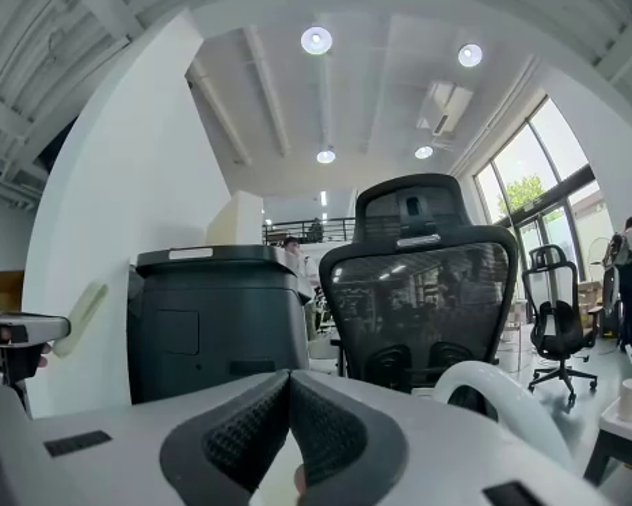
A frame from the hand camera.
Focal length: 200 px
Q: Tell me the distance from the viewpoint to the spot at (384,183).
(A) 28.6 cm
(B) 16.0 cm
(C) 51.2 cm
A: C
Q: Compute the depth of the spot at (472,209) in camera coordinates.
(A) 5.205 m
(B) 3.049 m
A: A
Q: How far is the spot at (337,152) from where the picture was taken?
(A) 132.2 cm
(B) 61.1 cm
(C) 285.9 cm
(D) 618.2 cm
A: D
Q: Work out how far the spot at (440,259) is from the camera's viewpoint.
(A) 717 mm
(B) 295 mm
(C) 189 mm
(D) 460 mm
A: D
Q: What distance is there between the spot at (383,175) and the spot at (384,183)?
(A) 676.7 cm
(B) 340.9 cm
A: A
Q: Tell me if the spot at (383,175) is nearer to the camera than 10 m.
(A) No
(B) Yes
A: B
